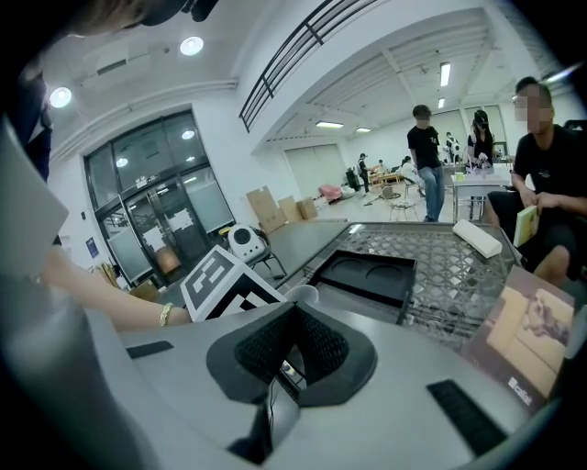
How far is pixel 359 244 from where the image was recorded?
48.2 centimetres

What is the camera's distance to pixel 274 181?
4197 millimetres

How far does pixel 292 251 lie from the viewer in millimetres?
2409

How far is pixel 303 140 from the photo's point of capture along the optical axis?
4741 millimetres

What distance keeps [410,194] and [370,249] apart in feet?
13.446

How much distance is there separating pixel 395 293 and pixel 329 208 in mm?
4757

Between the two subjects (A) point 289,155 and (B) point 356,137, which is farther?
(B) point 356,137

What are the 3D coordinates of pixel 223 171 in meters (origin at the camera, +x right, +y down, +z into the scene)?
(-1.912, -1.706, 3.328)

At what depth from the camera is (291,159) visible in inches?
179.99

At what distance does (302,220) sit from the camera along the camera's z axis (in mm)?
4535

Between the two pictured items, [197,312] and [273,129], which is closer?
[197,312]

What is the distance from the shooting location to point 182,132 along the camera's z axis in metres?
2.761

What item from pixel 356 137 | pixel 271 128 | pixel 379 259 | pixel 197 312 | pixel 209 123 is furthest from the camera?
pixel 356 137

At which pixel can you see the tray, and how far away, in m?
(367,271), 0.303 m

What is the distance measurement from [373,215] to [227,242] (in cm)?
306.9

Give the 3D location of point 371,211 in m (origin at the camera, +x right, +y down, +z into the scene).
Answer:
(1.934, -0.572, 3.214)

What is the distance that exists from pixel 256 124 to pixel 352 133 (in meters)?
4.507

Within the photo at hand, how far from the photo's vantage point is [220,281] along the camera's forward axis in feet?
0.345
